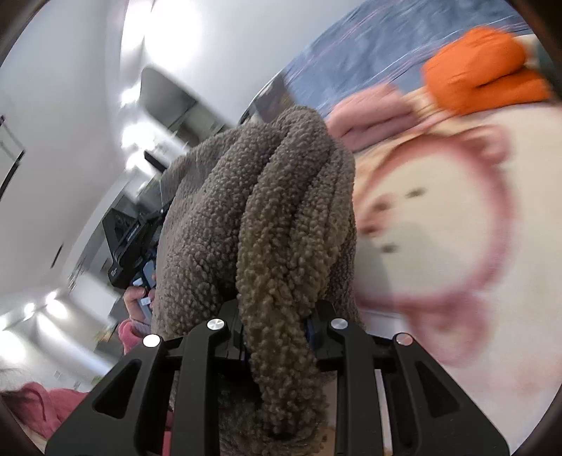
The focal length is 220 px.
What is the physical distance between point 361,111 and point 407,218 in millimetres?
271

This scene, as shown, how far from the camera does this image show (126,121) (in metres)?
2.37

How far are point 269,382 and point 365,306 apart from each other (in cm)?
18.8

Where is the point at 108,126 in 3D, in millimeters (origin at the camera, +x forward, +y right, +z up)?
(2100, -2429, 1473)

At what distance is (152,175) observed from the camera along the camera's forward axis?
13.126 feet

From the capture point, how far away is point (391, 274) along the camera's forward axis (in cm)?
21.5

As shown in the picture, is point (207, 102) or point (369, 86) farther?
point (207, 102)

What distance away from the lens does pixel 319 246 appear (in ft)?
0.30

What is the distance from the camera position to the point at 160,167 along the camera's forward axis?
338.6 centimetres

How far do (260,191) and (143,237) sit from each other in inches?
9.85

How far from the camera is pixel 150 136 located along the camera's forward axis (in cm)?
282.1

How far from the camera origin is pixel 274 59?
3.717 ft

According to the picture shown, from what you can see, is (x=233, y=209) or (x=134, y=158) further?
(x=134, y=158)

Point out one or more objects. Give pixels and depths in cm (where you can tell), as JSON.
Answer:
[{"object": "folded pink garment", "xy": [372, 119], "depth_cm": 37.5}, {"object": "orange puffer jacket", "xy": [481, 70]}, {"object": "pale pink patterned blanket", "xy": [439, 246], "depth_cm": 18.1}]

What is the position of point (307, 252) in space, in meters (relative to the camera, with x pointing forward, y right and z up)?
(0.090, 0.013, -0.010)

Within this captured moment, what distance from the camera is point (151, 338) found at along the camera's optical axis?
6.5 cm

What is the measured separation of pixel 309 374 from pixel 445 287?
0.17m

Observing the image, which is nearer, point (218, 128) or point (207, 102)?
point (207, 102)
